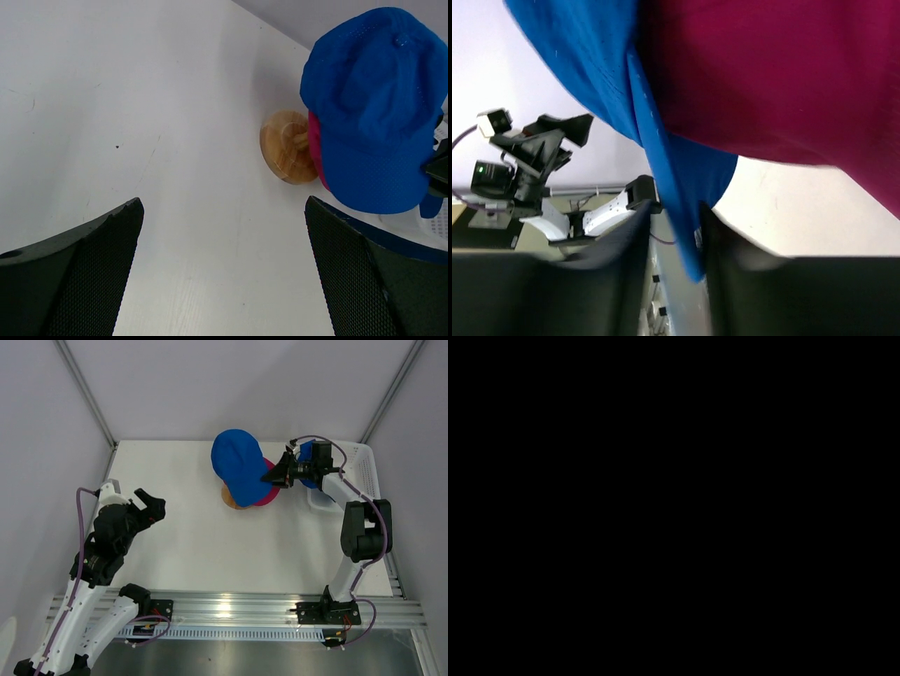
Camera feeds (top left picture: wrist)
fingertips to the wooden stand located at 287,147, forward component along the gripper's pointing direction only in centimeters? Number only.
28.3
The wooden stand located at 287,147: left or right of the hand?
right
